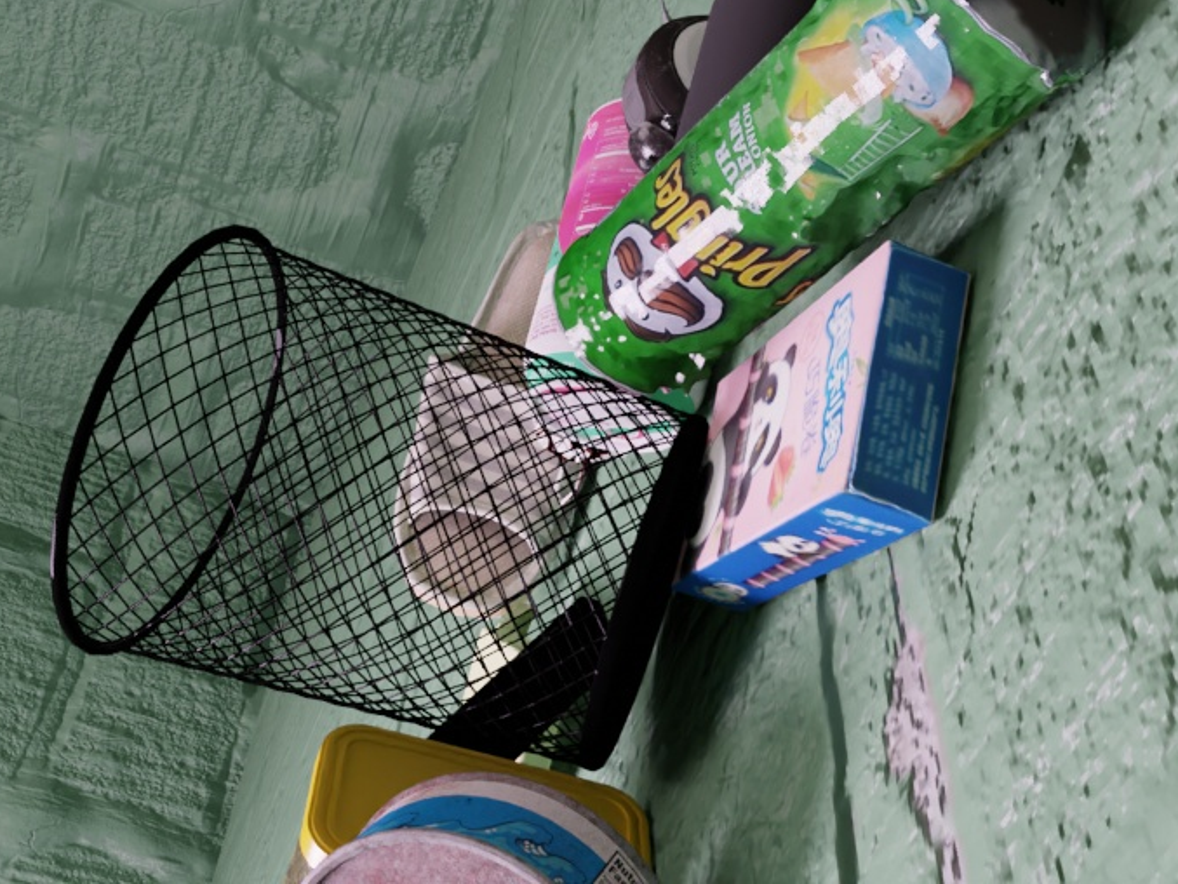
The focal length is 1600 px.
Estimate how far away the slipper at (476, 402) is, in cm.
96.5
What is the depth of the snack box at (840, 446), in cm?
54.9
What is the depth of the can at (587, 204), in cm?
78.3
